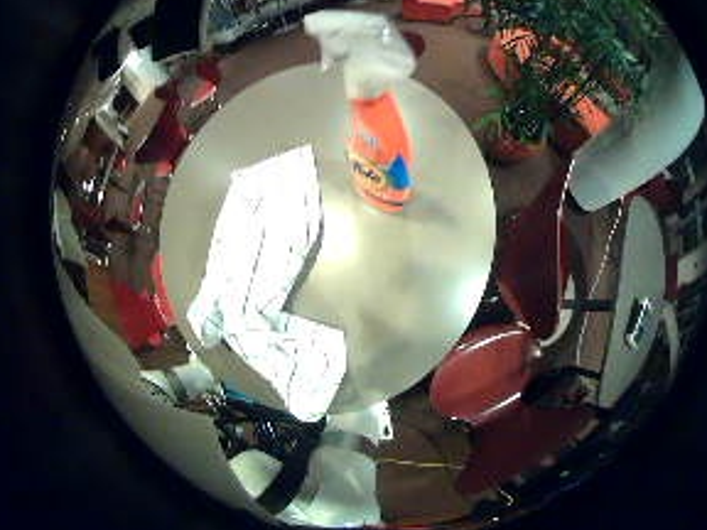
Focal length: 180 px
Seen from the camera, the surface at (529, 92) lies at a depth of 0.313 meters.
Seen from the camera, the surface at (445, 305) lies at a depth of 0.297 meters.
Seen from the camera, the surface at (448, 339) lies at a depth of 0.296 meters.
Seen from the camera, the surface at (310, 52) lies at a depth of 1.287 meters.
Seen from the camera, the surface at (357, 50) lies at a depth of 0.067 meters.
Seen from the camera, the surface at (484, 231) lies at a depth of 0.283 meters.
